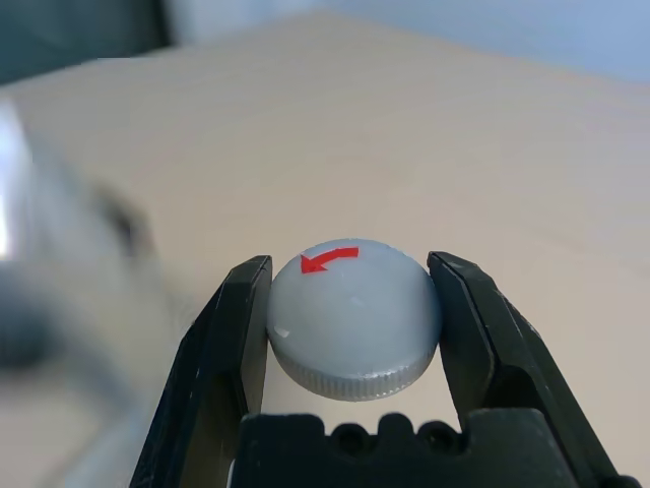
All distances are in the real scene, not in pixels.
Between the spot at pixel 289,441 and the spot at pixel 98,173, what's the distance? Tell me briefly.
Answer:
Best guess: 45.7 cm.
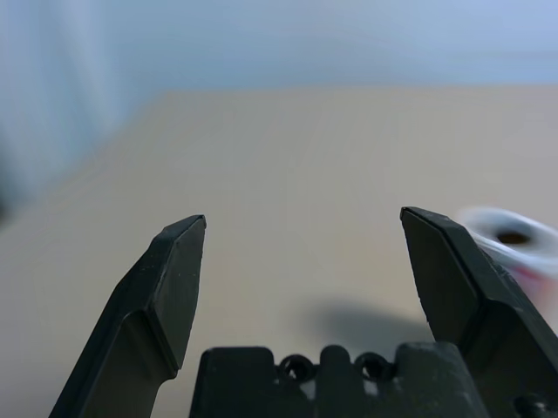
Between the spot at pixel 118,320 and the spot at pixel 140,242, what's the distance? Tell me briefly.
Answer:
Best guess: 27.3 cm.
